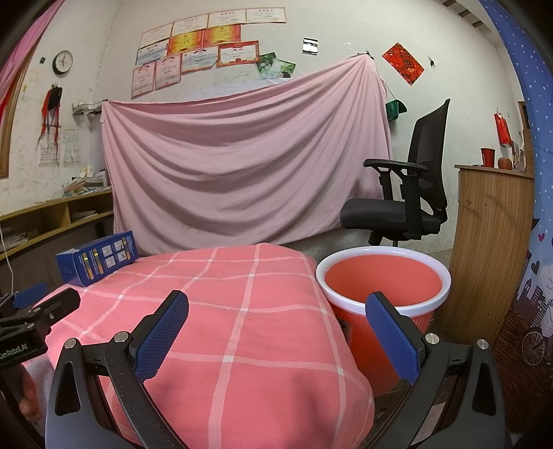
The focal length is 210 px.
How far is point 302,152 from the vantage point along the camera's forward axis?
3.807 feet

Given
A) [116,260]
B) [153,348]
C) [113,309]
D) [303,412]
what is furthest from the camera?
[116,260]

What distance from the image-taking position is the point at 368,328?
27.6 cm

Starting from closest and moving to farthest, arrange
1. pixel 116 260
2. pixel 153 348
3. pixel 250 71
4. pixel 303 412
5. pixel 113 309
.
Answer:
1. pixel 153 348
2. pixel 303 412
3. pixel 113 309
4. pixel 116 260
5. pixel 250 71

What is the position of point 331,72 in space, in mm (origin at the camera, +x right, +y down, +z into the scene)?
(367, -1015, 1049)

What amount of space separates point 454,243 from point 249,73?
1439 mm

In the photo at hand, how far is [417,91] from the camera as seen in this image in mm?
1095

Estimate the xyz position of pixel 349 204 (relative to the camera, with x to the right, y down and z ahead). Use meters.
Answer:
(0.372, -0.129, 1.008)

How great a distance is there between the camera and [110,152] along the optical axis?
1.002 meters

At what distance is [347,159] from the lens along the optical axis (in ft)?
3.830

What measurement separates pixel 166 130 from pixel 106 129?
0.477 m

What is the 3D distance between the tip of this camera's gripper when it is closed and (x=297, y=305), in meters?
0.149

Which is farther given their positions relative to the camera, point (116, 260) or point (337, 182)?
point (337, 182)

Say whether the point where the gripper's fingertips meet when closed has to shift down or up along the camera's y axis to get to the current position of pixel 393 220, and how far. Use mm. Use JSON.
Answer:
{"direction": "up", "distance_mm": 74}

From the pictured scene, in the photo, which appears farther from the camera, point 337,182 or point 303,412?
point 337,182

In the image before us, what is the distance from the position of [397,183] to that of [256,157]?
0.949m

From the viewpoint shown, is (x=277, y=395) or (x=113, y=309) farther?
(x=113, y=309)

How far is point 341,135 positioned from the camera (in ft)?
3.716

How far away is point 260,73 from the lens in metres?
1.066

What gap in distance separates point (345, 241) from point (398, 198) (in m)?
0.485

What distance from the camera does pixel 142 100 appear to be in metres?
1.046

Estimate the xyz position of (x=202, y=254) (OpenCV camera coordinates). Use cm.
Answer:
(-17.6, 5.9, 49.6)

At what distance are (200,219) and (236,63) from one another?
1.038 meters

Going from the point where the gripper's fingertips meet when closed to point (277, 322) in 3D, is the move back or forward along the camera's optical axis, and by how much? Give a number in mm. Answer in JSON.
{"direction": "forward", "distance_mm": 99}

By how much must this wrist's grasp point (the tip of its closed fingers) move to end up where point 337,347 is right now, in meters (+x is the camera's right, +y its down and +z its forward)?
(0.065, 0.087, 0.063)

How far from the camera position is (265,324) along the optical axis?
0.735 feet

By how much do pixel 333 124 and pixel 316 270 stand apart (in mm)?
1055
